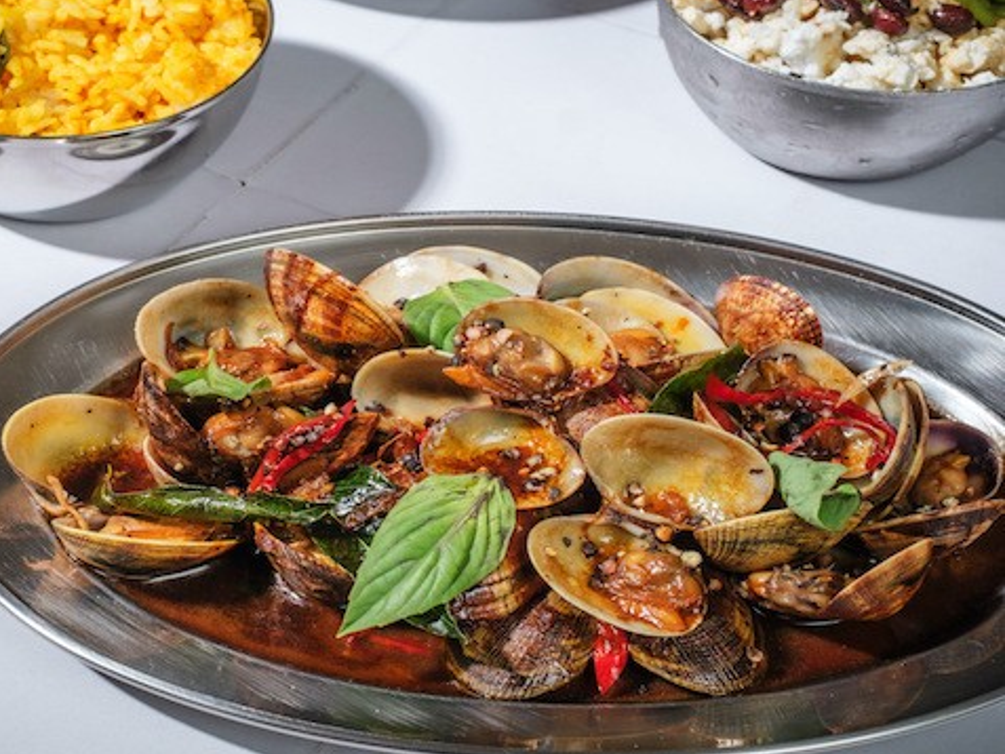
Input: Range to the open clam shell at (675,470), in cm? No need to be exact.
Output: Roughly 52cm.
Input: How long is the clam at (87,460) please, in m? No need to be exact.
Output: Approximately 0.05m.
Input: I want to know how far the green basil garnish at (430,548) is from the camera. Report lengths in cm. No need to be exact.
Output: It's about 49cm away.
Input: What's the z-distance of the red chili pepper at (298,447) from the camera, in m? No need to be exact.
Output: That's 0.53m.
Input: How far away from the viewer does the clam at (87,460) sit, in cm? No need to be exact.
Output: I'd say 55cm.
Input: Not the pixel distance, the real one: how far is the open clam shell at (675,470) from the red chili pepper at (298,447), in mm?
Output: It's about 83mm.
